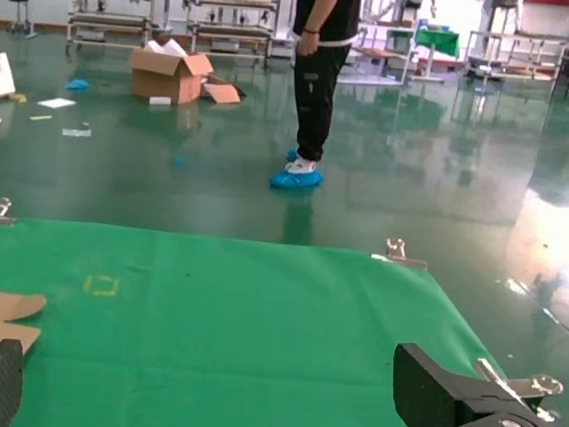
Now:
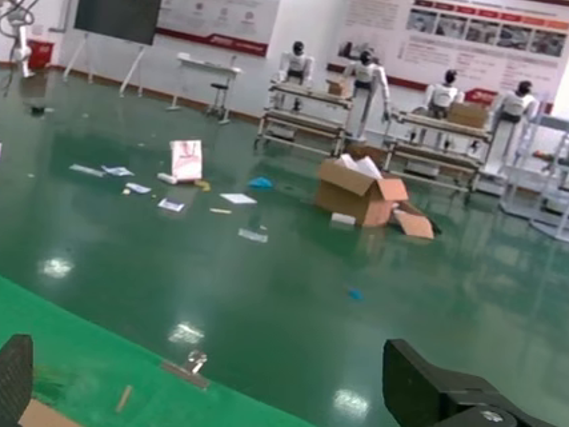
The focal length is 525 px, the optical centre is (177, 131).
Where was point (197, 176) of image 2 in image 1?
[11, 90]
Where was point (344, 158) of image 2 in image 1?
[151, 44]
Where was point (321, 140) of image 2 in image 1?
[131, 37]
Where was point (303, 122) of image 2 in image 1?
[109, 20]
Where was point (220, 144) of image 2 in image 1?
[32, 60]
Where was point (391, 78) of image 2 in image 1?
out of view
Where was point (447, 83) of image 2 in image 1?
out of view
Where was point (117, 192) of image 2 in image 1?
out of view
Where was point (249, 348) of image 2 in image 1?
hidden
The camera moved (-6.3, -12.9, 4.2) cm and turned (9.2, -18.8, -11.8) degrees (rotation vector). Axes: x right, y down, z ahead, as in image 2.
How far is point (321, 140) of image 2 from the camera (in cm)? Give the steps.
Same point in image 1: (131, 37)
Lens distortion: small
With the camera's turn undone = (131, 37) rotated by (-9.2, 18.8, 11.8) degrees = (316, 131)
Shift in y = 131 - 140 = -9 px, too small to triangulate
Depth ≈ 736.9 cm
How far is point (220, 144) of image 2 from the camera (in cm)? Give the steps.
Same point in image 1: (32, 60)
Lens distortion: small
With the camera's turn undone = (32, 60) rotated by (-9.2, 18.8, 11.8) degrees = (216, 136)
Shift in y = 136 - 144 = -8 px, too small to triangulate
Depth ≈ 620.4 cm
